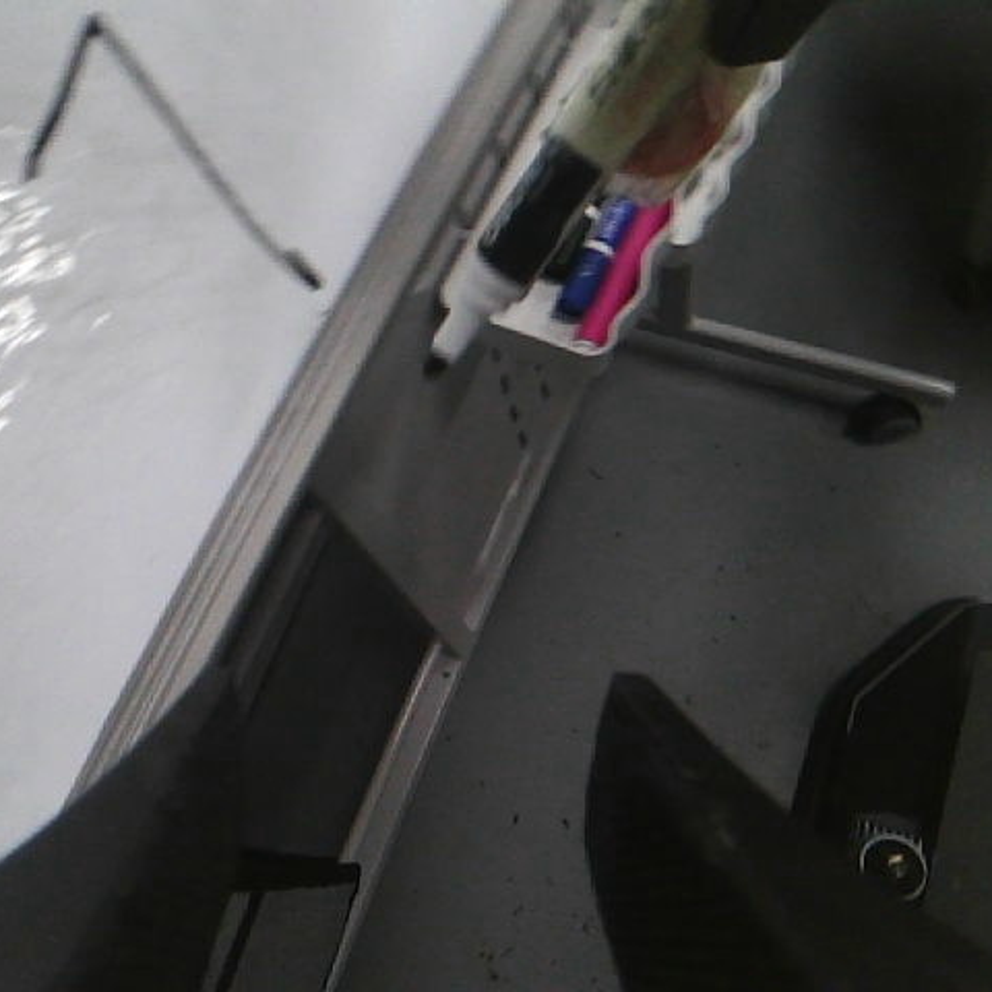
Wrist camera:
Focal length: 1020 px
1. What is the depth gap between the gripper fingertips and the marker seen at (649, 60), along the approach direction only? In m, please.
0.097 m
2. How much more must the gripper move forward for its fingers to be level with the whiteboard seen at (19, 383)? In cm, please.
15.4 cm
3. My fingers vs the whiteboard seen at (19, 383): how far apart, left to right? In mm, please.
Left: 99 mm
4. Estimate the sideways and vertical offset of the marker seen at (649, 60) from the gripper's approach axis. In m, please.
Right: 0.043 m, then up: 0.073 m
